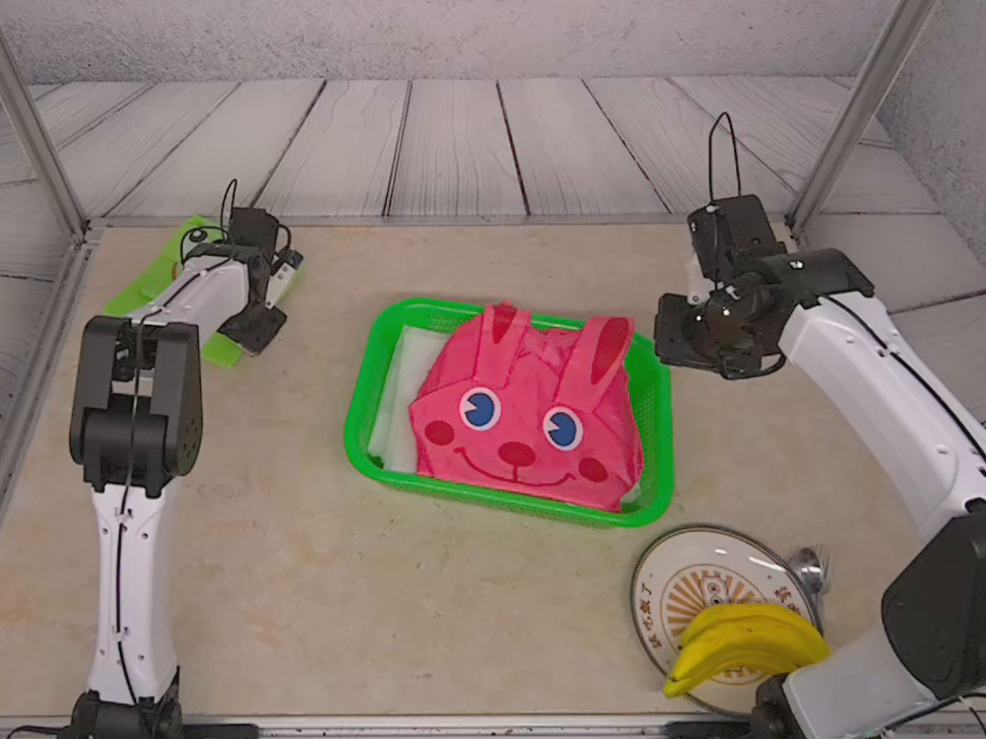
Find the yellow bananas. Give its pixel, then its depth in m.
(726, 641), 0.750 m
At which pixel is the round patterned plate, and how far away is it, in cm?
(688, 570), 86.3 cm
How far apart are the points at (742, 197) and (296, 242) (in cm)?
72.2
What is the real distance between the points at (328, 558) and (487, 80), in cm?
66.8
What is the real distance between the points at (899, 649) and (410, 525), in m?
0.521
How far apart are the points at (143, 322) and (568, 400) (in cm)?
51.2
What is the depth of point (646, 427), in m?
0.926
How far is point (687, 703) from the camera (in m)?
0.774
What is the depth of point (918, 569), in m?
0.460
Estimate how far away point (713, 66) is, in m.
1.066
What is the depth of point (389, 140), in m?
1.159
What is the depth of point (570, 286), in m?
1.158
